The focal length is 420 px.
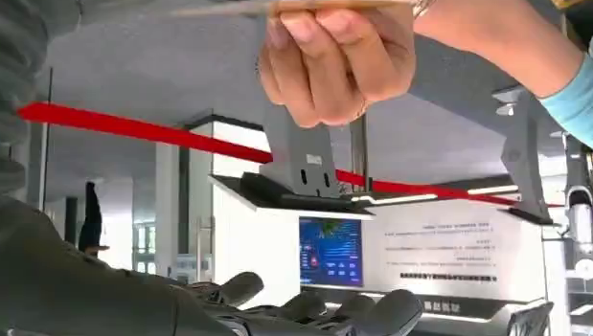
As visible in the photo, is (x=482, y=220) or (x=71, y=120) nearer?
(x=71, y=120)

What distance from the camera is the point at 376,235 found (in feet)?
26.010

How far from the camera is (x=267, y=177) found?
1349 millimetres

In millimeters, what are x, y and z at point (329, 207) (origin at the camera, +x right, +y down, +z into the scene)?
(102, 123, 1286)

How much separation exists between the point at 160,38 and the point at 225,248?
1.672m

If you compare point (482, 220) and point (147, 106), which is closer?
point (147, 106)

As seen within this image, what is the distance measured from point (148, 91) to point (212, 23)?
105.1 cm

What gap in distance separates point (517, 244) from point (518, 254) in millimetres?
151

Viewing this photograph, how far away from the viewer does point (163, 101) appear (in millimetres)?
3184

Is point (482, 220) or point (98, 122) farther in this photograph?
point (482, 220)

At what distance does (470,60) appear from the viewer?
8.640ft

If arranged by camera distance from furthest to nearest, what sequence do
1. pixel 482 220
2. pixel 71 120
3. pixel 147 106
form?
pixel 482 220
pixel 147 106
pixel 71 120

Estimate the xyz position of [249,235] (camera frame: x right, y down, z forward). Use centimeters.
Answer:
(-39.3, 57.5, 347.5)

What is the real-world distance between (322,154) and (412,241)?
21.491 feet

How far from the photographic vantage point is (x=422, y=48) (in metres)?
2.463

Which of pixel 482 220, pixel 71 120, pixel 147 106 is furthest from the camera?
pixel 482 220

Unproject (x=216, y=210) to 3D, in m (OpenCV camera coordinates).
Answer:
(-0.640, 0.340, 3.317)

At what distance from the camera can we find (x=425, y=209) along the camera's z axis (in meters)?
7.394

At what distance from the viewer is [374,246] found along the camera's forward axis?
7.897 metres

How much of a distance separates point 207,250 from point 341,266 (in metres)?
5.293

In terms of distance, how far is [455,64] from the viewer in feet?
8.766

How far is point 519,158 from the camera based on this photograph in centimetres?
300.1

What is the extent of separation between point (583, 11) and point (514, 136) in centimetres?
114.6
